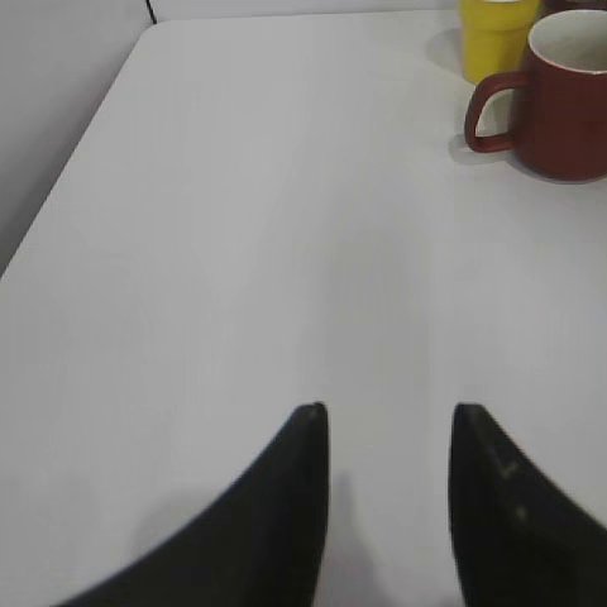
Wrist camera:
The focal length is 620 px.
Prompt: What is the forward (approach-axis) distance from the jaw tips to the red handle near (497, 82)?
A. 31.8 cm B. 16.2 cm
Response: A

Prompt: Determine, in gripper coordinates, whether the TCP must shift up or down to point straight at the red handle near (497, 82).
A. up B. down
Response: A

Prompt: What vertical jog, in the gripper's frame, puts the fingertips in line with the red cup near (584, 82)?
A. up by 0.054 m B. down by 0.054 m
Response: A

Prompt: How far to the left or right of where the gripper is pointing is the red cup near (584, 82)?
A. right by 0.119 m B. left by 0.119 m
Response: A

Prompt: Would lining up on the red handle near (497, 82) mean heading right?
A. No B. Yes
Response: B

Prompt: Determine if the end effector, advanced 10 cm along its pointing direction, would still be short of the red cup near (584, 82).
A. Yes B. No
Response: A

